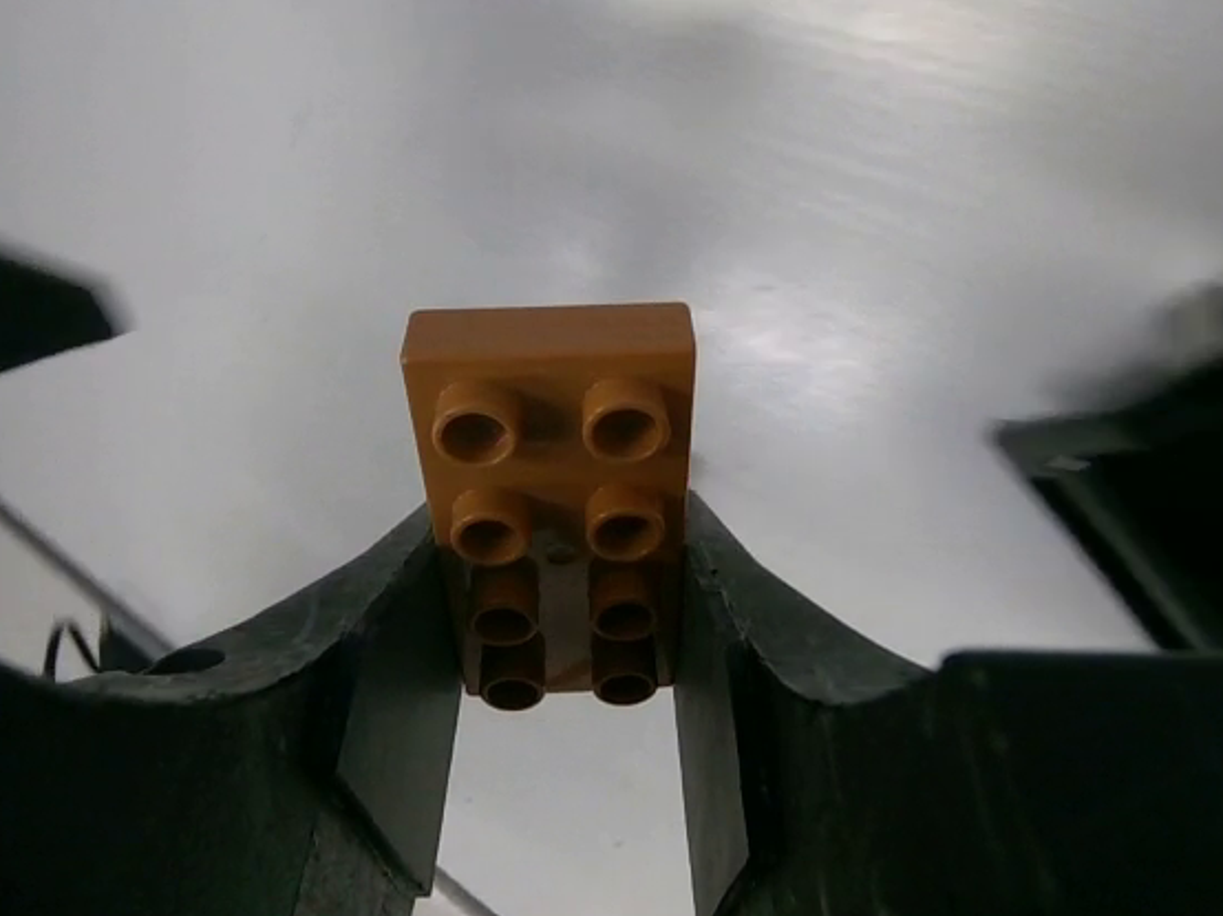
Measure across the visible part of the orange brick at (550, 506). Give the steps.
Real span ≈ 3.3 cm
Edges: (431, 510), (685, 502)
Span in pixels = √((685 − 431)² + (510 − 502)²) = 254 px
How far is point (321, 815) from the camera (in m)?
0.070
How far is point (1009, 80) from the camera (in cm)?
22.9
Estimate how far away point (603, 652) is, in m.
0.127
